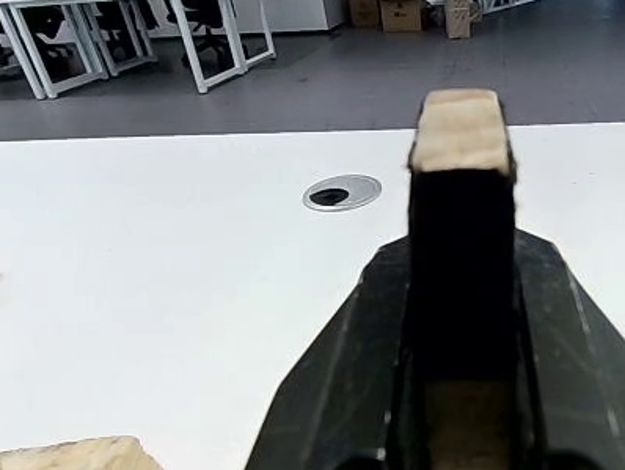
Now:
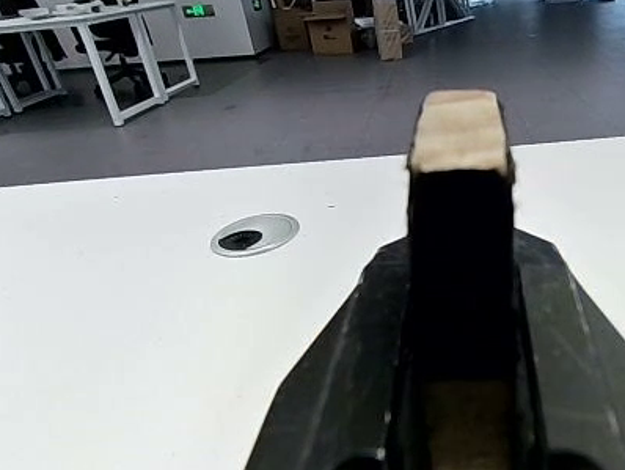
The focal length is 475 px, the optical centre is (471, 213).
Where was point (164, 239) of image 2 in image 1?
[258, 191]
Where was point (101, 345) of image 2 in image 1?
[204, 281]
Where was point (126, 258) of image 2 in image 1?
[224, 206]
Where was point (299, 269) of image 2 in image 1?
[383, 227]
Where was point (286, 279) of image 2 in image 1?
[371, 235]
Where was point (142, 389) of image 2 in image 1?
[242, 324]
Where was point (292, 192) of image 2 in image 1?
[375, 155]
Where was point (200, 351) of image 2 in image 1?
[294, 294]
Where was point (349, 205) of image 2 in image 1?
hidden
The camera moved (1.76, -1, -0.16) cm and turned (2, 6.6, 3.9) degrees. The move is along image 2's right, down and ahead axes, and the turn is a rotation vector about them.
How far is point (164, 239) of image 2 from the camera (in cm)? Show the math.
Same point in image 1: (258, 191)
Lens distortion: small
Corrected for the turn = (258, 191) rotated by (-2, -6.6, -3.9) degrees = (188, 224)
Shift in x = 188 − 164 = 24 px
Pixels from centre = 188 − 471 = -283 px
Depth = (focal length × move right − pixels from centre × move ahead) ÷ shift = (475 × 1.76 − (-283) × (-0.16)) ÷ 24 = (836 − 45.28) ÷ 24 = 790.72 ÷ 24 = 32.9 cm
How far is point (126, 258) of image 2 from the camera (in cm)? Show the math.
Same point in image 1: (224, 206)
Lens distortion: small
Corrected for the turn = (224, 206) rotated by (-2, -6.6, -3.9) degrees = (150, 243)
Shift in x = 150 − 126 = 24 px
Pixels from centre = 150 − 471 = -321 px
Depth = (focal length × move right − pixels from centre × move ahead) ÷ shift = (475 × 1.76 − (-321) × (-0.16)) ÷ 24 = (836 − 51.36) ÷ 24 = 784.64 ÷ 24 = 32.7 cm
